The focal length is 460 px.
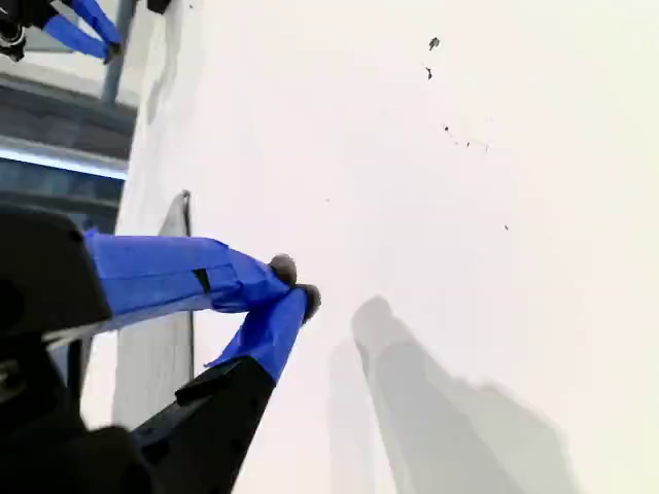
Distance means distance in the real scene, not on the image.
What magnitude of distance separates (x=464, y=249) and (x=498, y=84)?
1.66 inches

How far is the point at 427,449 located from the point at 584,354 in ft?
0.162

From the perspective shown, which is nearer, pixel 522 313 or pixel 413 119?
pixel 522 313

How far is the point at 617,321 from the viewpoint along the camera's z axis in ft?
0.288

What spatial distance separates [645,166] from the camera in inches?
3.44

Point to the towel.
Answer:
[155,351]

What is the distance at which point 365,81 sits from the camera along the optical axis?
6.62 inches

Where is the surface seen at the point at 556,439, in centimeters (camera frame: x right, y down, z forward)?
(4.5, 3.9, 9.4)

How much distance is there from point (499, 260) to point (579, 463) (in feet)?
0.145

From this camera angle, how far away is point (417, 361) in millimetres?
128

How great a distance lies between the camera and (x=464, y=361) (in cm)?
11.5

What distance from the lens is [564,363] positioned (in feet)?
0.311

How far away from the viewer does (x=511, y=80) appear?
0.115 metres

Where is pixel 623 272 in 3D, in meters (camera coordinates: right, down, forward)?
(0.055, 0.005, 0.088)

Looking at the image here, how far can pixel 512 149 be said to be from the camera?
112 millimetres

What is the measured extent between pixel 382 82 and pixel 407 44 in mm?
14

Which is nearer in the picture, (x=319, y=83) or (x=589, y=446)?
(x=589, y=446)

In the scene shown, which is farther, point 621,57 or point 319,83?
point 319,83
